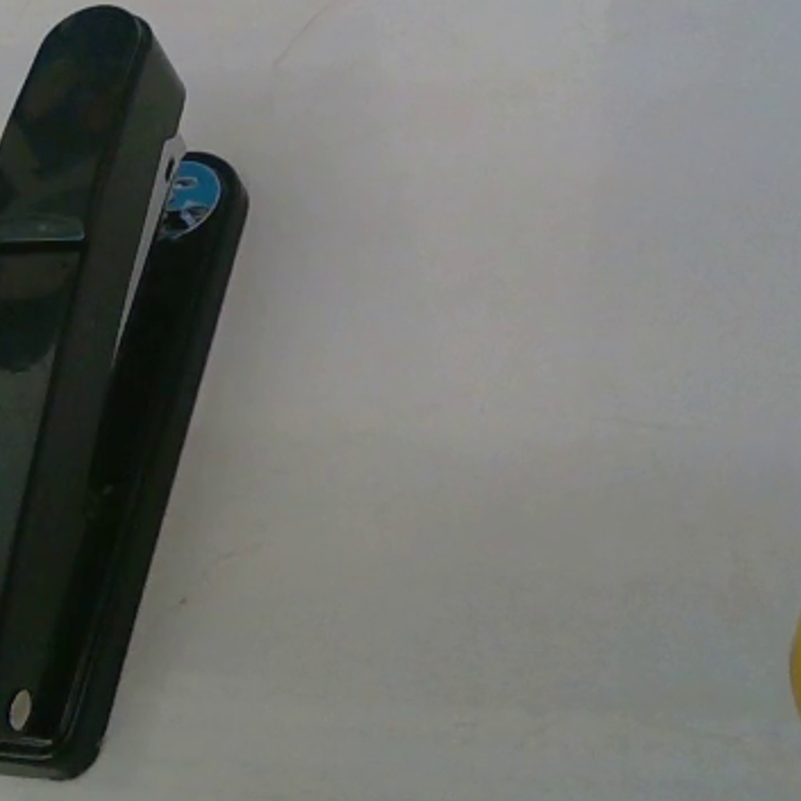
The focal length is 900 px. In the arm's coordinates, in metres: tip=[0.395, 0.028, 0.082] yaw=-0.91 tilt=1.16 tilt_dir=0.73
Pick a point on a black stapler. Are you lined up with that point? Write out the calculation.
Black stapler: pixel (71, 416)
Going straight down, the gripper lands at: (415, 771)
Error right in the picture ≈ -0.056 m
Error up in the picture ≈ 0.052 m
Picture right, in the arm's axes = (cos(yaw), sin(yaw)) = (cos(-0.91), sin(-0.91)) = (0.614, -0.790)
Picture up, in the arm's axes = (-sin(yaw), cos(yaw)) = (0.790, 0.614)
Move = error right * picture right + error up * picture up = -0.056 * (0.614, -0.790) + 0.052 * (0.790, 0.614) = (0.007, 0.076) m
New position = tip + move = (0.395, 0.028) + (0.007, 0.076) = (0.402, 0.104) m
Length of the move = sqrt(0.007^2 + 0.076^2) = 0.076 m
Lined up (within 0.02 m)? 0.076 >= 0.02, so no
